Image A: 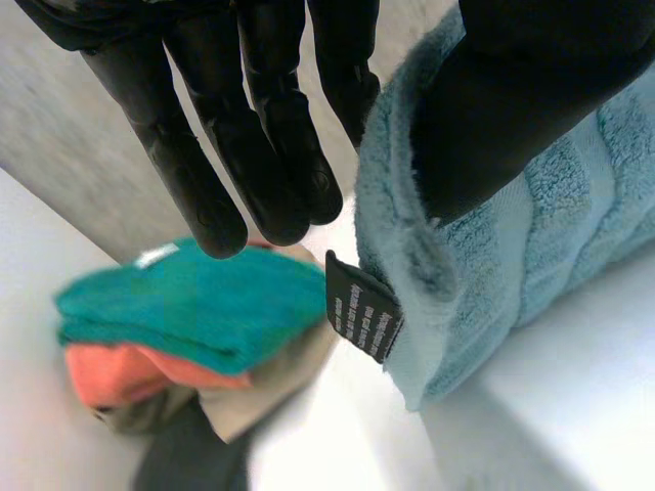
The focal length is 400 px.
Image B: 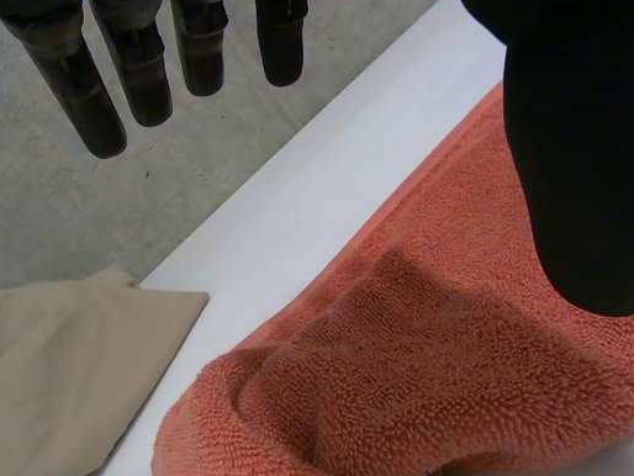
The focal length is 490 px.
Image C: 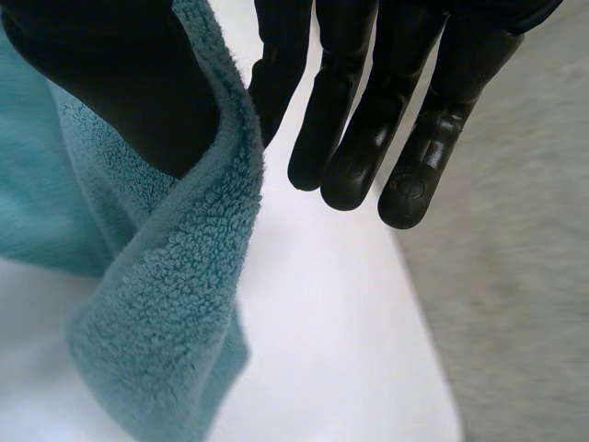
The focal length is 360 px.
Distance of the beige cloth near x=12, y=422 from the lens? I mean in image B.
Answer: 29.4cm.
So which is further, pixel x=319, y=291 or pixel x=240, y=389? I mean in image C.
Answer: Pixel x=319, y=291.
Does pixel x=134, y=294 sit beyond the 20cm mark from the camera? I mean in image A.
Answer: Yes.
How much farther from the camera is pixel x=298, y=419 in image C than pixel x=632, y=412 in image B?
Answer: 25.5cm.
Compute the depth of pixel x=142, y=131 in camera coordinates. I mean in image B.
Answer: 63.8cm.
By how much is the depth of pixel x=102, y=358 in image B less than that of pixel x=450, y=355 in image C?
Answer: 32.2cm.
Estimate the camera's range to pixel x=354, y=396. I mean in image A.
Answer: 37.5cm.
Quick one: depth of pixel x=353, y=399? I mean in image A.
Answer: 37.4cm.
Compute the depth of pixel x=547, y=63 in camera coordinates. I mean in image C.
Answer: 54.5cm.
